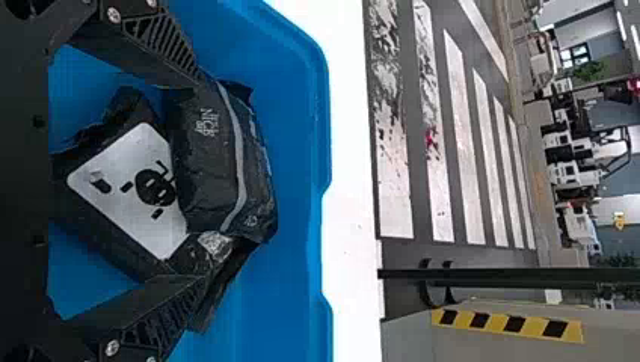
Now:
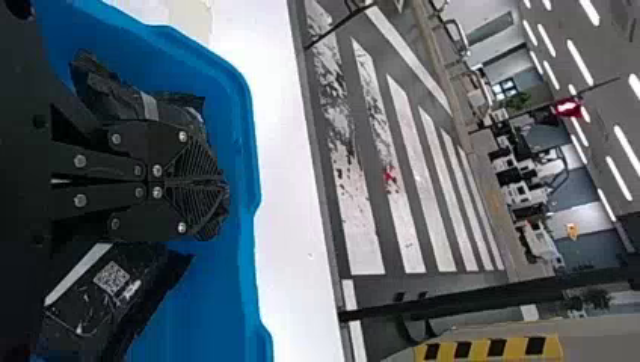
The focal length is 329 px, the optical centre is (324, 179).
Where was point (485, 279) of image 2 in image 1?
[513, 257]
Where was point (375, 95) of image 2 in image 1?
[428, 54]
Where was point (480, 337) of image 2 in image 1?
[499, 311]
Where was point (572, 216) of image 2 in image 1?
[623, 204]
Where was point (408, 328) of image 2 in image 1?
[429, 292]
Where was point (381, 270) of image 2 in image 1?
[409, 235]
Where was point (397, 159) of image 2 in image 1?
[442, 124]
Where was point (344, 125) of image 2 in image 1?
[392, 85]
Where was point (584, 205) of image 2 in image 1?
[638, 194]
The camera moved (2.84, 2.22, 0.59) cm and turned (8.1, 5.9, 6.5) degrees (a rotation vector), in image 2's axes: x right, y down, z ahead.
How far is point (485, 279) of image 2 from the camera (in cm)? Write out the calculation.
Same point in image 1: (513, 257)
Lens distortion: small
Without the rotation = (513, 257) rotated by (-8.1, -5.9, -6.5) degrees = (487, 282)
Shift in y = 282 − 279 = 3 px, too small to triangulate
Estimated depth ≈ 404.2 cm
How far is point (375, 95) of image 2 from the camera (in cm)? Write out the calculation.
Same point in image 1: (428, 54)
Lens distortion: small
Without the rotation = (428, 54) rotated by (-8.1, -5.9, -6.5) degrees = (377, 99)
Shift in y = 99 − 95 = 4 px, too small to triangulate
Estimated depth ≈ 312.6 cm
